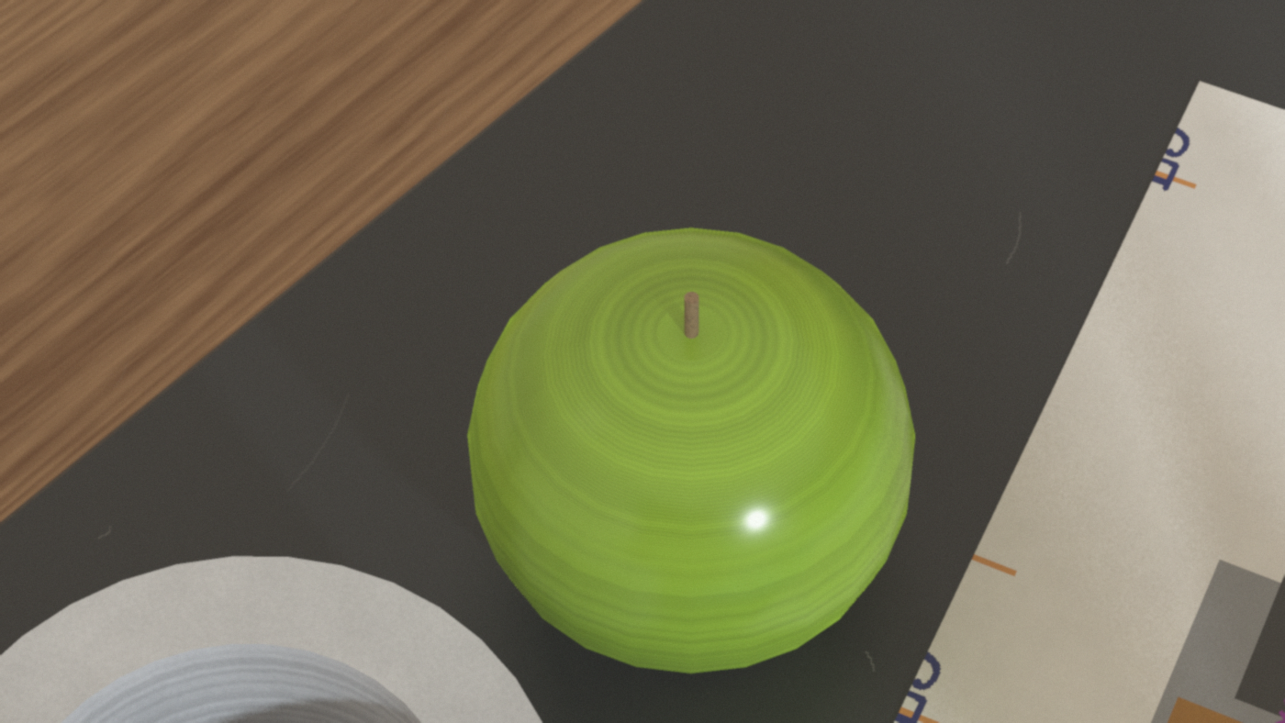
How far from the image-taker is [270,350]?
57.9 cm

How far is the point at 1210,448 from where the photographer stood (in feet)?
1.85

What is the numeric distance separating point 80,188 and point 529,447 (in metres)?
1.32

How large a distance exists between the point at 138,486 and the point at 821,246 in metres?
0.15

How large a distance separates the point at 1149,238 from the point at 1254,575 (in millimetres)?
82

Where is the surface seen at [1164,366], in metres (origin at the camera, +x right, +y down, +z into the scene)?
(0.105, 0.001, 0.574)

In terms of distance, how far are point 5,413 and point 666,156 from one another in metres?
1.13

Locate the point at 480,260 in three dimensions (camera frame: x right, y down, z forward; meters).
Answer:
(-0.033, -0.021, 0.592)

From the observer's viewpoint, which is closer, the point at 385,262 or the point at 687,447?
the point at 687,447

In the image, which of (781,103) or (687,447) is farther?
(781,103)

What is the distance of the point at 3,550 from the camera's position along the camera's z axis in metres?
0.55

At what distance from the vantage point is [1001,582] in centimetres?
54.6

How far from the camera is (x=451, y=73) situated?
1.81 m

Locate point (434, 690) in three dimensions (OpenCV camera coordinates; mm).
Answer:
(-35, 55, 481)

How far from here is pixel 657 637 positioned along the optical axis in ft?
1.63

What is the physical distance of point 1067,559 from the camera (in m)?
0.55

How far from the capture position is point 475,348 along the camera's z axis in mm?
579

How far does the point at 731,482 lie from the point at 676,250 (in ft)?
0.15

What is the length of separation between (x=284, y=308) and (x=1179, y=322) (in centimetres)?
18.2

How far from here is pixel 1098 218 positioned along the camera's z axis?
59.6 centimetres
